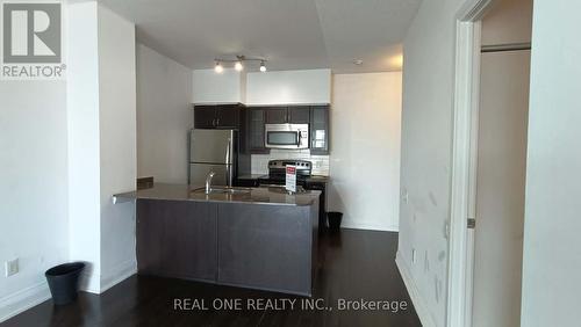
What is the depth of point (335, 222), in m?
5.035
